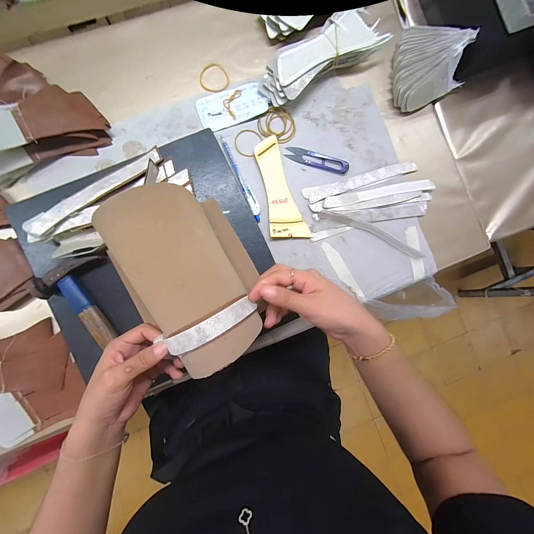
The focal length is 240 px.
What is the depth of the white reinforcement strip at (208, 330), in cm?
23.7
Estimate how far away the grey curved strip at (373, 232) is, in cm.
37.1
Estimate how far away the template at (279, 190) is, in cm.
37.2
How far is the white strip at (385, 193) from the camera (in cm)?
38.0
